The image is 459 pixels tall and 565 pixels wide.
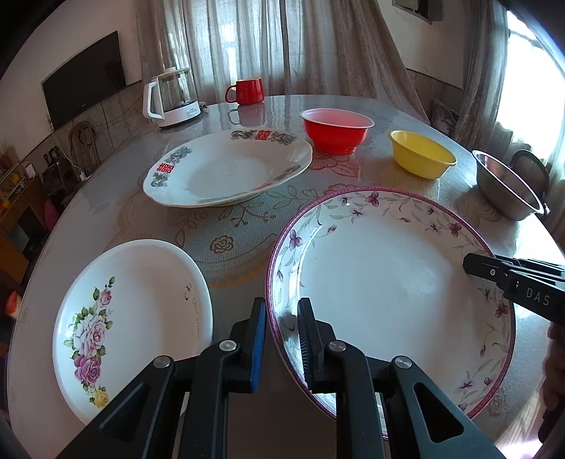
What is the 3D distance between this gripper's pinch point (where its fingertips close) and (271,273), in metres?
0.019

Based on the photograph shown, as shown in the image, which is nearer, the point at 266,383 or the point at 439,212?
the point at 266,383

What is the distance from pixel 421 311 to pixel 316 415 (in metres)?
0.103

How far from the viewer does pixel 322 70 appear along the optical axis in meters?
1.284

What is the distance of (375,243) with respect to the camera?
173mm

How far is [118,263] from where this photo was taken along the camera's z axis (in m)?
0.150

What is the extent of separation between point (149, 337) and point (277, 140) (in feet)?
0.869

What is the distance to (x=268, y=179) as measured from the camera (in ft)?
0.790

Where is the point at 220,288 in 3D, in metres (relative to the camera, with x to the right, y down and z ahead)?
(-0.045, 0.032, 0.156)

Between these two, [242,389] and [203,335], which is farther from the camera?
[203,335]

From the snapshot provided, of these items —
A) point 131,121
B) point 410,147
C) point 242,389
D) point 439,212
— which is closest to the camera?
point 242,389

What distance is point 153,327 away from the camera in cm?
12.8

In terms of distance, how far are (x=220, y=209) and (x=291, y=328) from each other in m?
0.146

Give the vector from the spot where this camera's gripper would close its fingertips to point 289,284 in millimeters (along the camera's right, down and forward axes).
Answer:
(6, -9, 15)

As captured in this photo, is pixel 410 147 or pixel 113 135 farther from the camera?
pixel 113 135

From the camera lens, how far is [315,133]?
276 millimetres

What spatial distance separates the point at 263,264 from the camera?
0.169 meters

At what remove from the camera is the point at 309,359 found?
7.3cm

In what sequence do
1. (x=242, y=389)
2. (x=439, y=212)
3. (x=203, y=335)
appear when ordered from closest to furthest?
(x=242, y=389)
(x=203, y=335)
(x=439, y=212)

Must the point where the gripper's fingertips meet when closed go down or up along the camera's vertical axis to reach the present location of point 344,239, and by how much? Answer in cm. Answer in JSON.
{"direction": "up", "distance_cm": 4.0}

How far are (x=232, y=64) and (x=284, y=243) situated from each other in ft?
5.902

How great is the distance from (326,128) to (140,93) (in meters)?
1.926

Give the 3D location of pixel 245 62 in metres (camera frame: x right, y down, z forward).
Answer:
(-0.272, -1.427, 1.215)

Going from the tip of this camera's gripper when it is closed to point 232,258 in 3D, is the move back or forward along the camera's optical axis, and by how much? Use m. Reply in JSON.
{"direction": "forward", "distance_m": 0.044}

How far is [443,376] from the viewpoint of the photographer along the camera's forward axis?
0.312 ft

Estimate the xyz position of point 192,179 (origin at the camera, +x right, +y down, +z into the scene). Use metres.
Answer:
(-0.110, -0.082, 0.245)

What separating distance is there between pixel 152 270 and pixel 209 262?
4.9 centimetres
